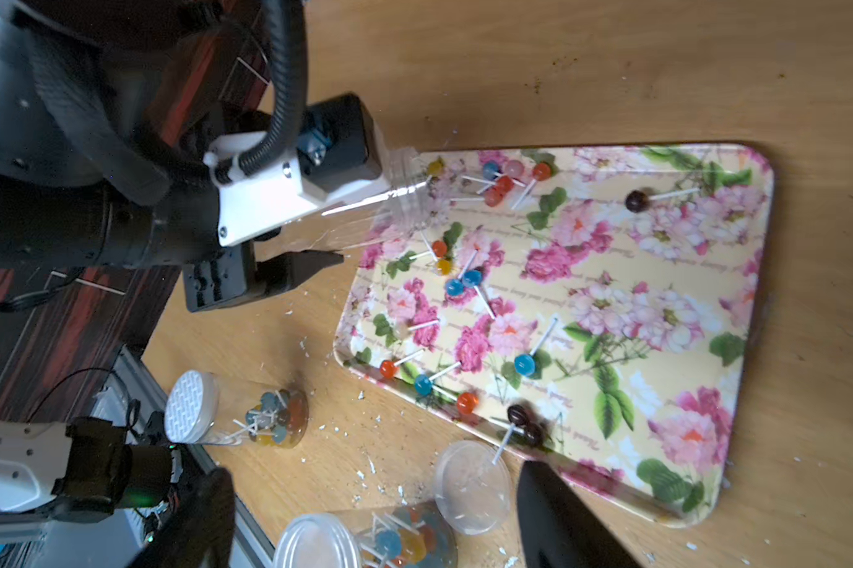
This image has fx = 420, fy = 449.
> How much more must the gripper move forward for its fingers to be level with the floral tray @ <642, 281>? A rough figure will do.
17 centimeters
> Do I correct left or right to get aligned with the floral tray?
right
> In the approach direction, what's the distance between the fingertips and the translucent lid @ <473, 484>? A rough figure will do.
13 centimeters
> How far to the side of the end effector does the translucent lid @ <473, 484> lie? A rough figure will do.
7 centimeters right
